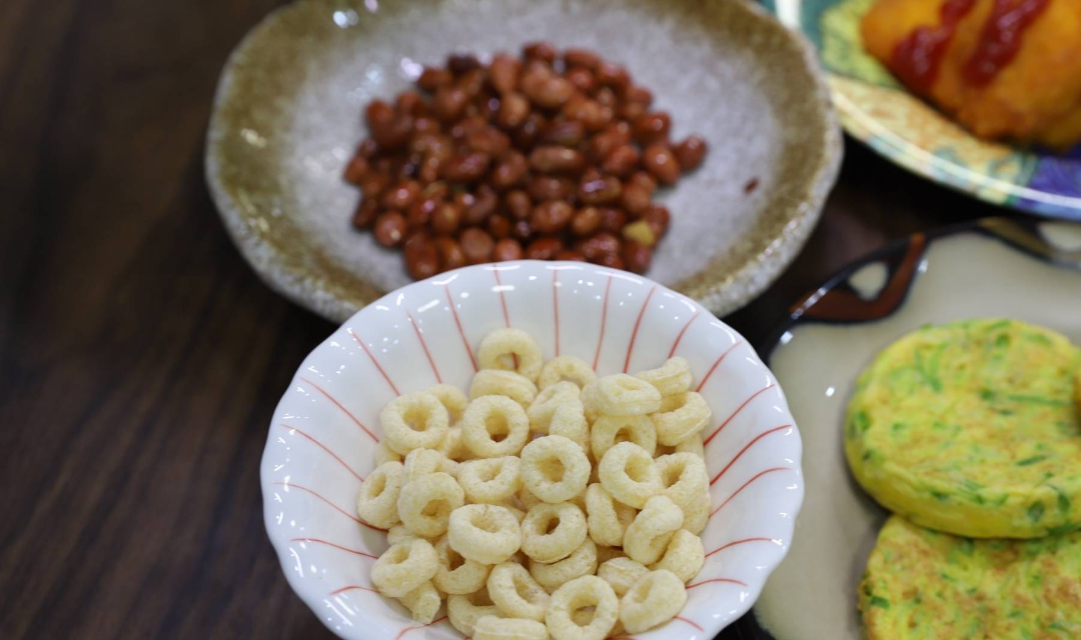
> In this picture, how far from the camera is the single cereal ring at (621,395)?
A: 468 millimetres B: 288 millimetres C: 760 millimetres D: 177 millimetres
B
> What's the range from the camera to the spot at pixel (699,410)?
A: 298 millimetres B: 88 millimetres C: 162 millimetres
A
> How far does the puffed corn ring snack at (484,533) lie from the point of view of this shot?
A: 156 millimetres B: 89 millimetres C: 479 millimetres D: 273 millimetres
D
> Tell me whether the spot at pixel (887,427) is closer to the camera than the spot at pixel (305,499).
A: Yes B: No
B
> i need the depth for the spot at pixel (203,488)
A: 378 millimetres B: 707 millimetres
A
